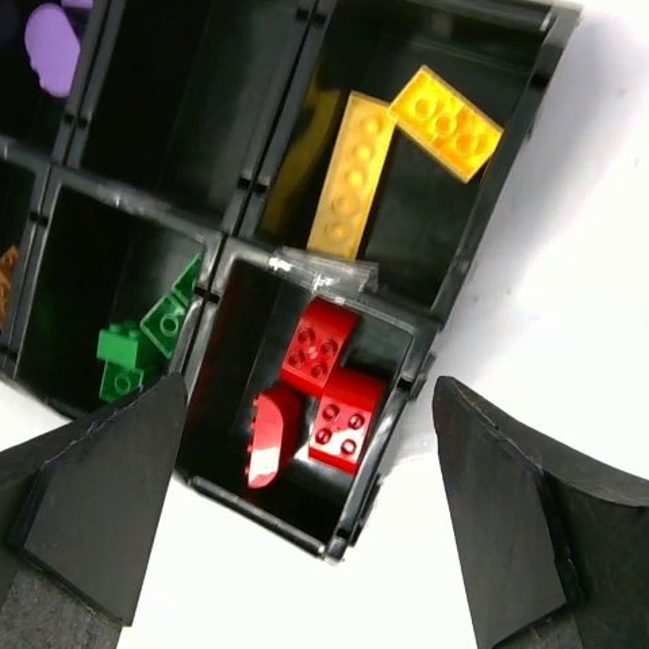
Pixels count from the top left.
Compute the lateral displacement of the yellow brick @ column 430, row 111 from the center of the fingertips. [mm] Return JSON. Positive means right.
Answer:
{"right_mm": 64}
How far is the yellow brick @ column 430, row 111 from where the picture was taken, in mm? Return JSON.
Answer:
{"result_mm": 305}
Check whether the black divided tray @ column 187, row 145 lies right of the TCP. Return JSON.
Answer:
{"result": false}
